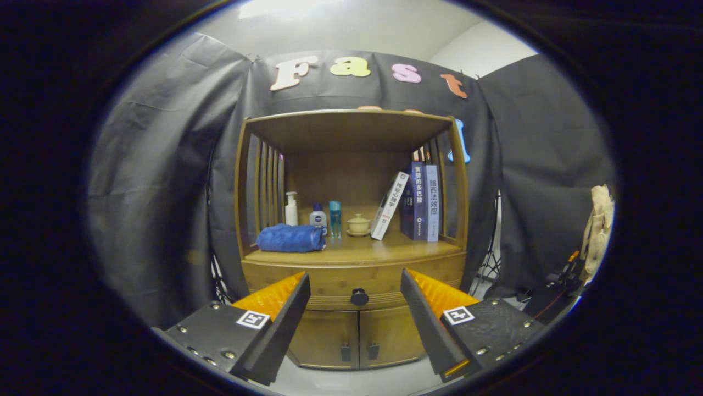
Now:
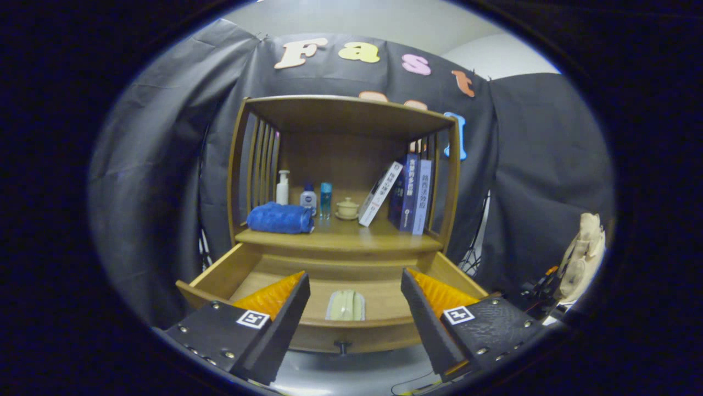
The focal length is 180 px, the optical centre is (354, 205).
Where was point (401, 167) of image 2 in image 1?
[407, 176]
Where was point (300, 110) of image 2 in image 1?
[299, 128]
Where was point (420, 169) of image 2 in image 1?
[427, 174]
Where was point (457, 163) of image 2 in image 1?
[462, 165]
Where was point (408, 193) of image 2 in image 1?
[418, 201]
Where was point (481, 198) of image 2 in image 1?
[492, 198]
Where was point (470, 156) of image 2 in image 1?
[474, 158]
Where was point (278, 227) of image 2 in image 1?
[288, 246]
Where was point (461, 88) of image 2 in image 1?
[453, 91]
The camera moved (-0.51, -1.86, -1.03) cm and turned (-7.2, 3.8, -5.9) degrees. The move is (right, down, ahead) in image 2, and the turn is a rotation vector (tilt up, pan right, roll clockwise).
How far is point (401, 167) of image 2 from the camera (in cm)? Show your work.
Same point in image 1: (407, 176)
Lens distortion: too large to triangulate
Depth by eye ≈ 55.7 cm
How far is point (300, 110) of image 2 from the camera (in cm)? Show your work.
Same point in image 1: (299, 128)
Lens distortion: too large to triangulate
Depth by eye ≈ 39.1 cm
